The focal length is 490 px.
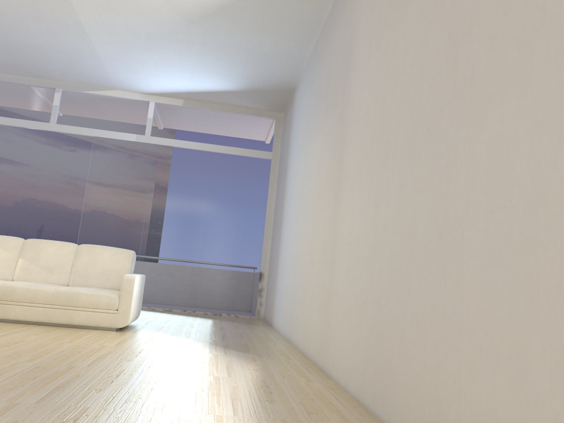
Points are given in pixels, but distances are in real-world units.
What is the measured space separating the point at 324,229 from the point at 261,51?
316 cm

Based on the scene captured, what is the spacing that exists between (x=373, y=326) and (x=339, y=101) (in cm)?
222

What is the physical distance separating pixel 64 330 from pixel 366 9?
3.85 m

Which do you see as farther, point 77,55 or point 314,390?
point 77,55

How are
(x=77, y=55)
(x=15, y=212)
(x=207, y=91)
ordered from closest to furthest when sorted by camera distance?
(x=77, y=55) < (x=207, y=91) < (x=15, y=212)

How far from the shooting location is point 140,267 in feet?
26.2

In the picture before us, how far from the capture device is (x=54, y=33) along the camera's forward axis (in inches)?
254

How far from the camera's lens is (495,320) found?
1573 mm

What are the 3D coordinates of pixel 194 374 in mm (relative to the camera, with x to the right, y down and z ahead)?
(-563, 1047, 3130)

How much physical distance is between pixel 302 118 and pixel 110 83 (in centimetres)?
361

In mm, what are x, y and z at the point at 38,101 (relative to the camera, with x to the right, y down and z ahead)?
(-4488, -2028, 9015)

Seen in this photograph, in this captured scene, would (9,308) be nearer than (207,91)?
Yes

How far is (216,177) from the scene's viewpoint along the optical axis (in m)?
8.36

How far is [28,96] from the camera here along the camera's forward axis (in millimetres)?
8803

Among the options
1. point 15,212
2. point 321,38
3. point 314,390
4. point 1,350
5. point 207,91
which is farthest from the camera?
point 15,212

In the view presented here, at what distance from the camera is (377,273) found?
109 inches

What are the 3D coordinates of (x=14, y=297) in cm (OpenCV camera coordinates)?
(-259, 83, 473)

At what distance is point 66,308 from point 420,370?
12.6 feet

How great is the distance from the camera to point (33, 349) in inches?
136

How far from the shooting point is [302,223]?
5432 millimetres

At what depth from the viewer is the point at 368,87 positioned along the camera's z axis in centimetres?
339

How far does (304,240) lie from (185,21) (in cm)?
298

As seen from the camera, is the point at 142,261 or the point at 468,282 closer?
the point at 468,282
